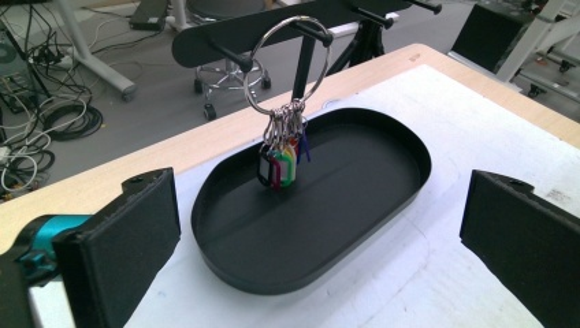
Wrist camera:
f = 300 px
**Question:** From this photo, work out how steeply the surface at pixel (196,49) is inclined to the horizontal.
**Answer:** 85°.

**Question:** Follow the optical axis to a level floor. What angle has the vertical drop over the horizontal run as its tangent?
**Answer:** 46°.

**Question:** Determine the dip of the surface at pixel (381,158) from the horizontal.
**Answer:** 3°.

